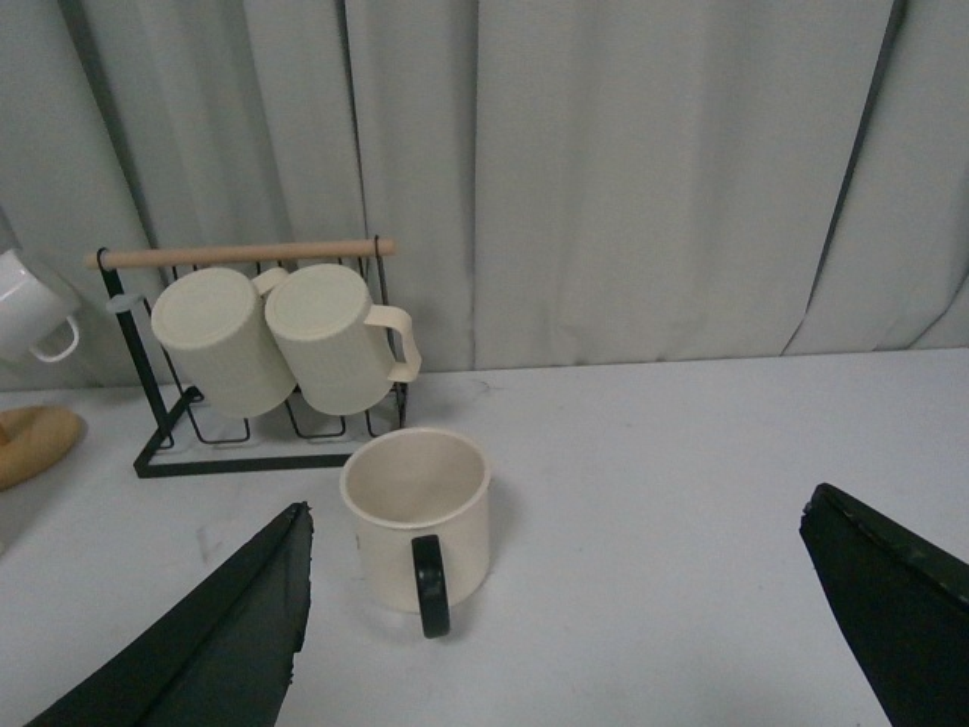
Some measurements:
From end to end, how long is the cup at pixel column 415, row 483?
118 millimetres
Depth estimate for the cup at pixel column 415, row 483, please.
439 millimetres
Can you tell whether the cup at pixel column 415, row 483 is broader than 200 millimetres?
Nope
